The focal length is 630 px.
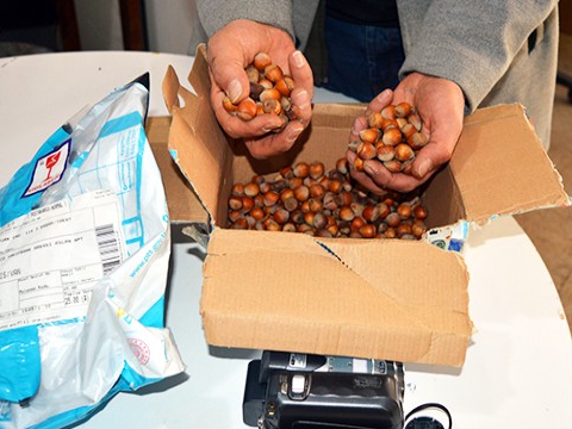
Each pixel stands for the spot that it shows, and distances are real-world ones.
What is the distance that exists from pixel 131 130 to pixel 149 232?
131 millimetres

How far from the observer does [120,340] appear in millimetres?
697

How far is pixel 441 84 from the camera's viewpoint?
89cm

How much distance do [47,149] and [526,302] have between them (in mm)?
686

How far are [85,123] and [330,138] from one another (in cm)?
40

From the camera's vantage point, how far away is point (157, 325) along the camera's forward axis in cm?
72

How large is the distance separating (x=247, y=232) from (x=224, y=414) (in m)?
0.23

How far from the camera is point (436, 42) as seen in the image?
92cm

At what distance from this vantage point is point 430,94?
905 mm

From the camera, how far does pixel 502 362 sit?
81cm

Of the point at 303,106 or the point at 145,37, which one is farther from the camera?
the point at 145,37

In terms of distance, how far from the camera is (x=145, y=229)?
2.47 feet

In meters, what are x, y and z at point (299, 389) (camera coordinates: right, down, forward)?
(0.01, 0.19, 0.67)

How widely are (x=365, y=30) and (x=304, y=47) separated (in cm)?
12

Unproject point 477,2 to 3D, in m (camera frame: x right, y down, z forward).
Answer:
(0.28, -0.31, 0.92)

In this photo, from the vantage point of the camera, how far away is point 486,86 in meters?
0.90

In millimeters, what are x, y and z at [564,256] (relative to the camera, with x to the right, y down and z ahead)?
(872, 133, 1939)

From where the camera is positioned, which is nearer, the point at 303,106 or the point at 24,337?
the point at 24,337

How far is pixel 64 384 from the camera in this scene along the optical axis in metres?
0.71

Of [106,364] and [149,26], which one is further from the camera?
[149,26]

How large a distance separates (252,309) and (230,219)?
39cm

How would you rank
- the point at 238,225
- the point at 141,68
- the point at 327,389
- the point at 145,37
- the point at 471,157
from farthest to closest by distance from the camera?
the point at 145,37
the point at 141,68
the point at 238,225
the point at 471,157
the point at 327,389

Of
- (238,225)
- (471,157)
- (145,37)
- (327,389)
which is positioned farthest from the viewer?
(145,37)
